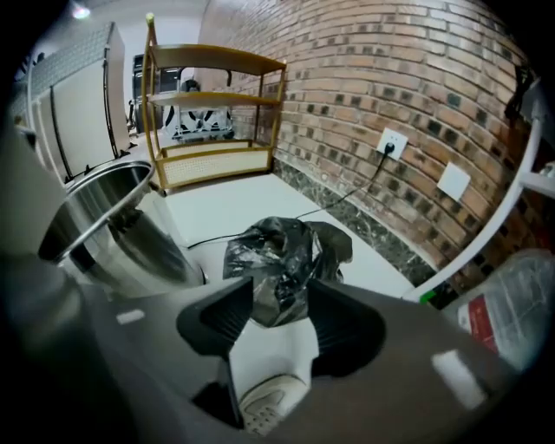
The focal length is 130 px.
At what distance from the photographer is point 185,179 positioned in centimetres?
55.4

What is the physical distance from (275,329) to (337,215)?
20.54 inches

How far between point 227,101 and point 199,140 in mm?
931

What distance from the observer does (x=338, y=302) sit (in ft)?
0.243

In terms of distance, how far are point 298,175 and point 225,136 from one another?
117.8 cm

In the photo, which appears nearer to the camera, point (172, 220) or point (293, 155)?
point (172, 220)

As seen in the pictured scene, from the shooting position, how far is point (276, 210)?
23.31 inches

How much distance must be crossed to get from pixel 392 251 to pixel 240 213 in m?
0.640

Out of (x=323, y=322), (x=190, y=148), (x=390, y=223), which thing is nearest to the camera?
(x=323, y=322)

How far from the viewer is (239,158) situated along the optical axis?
2.207ft

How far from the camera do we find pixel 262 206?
0.594 m

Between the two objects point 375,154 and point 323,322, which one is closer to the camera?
point 323,322

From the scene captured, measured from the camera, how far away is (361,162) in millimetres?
448

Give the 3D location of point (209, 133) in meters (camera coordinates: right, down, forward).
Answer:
(-0.730, -0.887, 1.127)

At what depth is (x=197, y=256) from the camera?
1.170ft

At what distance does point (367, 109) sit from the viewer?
13.63 inches

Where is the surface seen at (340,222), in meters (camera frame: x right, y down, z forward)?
(0.287, 0.018, 0.593)
